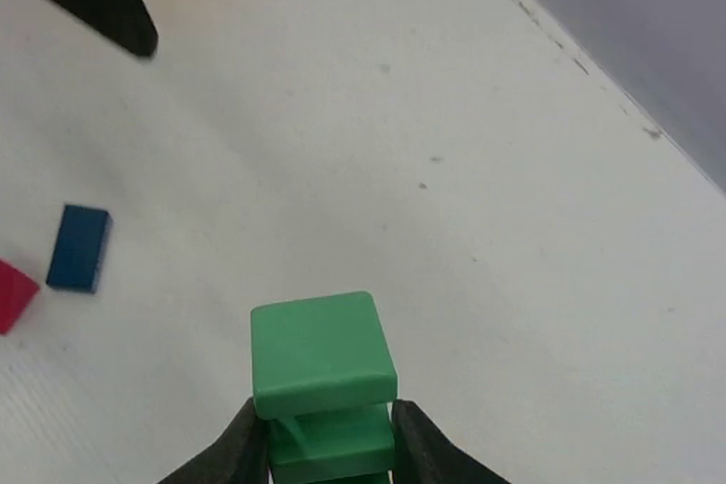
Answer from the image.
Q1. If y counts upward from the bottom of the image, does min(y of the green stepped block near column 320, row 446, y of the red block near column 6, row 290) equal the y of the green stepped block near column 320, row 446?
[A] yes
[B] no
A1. A

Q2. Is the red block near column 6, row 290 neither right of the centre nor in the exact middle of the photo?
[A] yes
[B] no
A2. A

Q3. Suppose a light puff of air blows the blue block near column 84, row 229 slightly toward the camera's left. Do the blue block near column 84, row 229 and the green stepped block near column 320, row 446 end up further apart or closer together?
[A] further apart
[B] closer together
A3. A

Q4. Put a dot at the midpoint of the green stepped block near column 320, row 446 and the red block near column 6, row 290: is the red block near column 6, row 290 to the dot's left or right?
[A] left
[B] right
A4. A

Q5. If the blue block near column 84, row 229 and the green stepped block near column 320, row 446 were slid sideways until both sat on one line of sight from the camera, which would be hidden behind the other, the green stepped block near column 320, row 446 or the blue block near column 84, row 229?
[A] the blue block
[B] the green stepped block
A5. A

